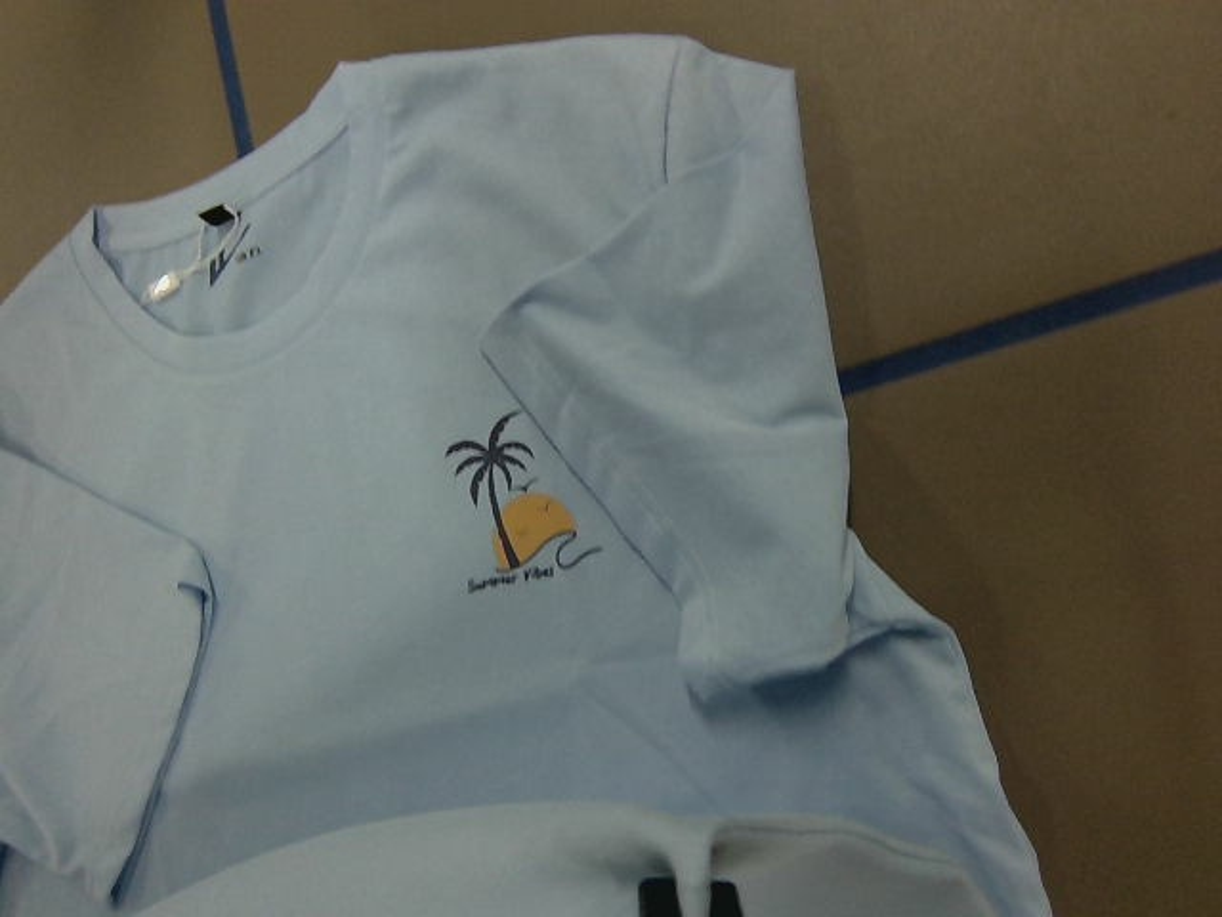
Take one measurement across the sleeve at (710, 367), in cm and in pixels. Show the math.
True size: about 12.5 cm
Endpoints: (517, 397), (829, 350)
Size in the image = sqrt((829 - 517)^2 + (397 - 350)^2) = 316 px
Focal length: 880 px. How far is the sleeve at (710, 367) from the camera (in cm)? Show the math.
Depth = focal length * true size / size in the image = 880 * 12.5 / 316 = 34.8 cm
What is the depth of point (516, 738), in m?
0.355
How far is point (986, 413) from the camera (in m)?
0.307
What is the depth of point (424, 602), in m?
0.370
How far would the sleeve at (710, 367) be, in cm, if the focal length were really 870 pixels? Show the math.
Depth = focal length * true size / size in the image = 870 * 12.5 / 316 = 34.4 cm
